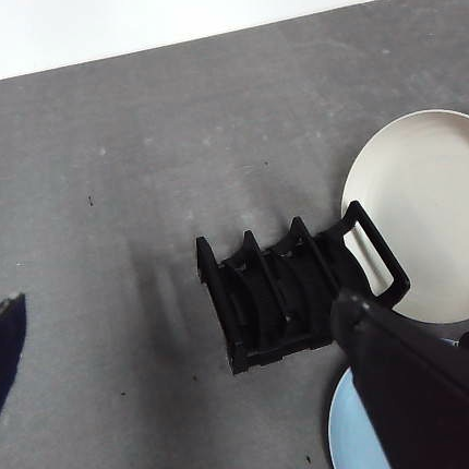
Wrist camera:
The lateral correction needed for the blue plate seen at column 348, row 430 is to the right.
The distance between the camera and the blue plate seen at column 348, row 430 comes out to 46 centimetres.
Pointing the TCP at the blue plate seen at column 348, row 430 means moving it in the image down.
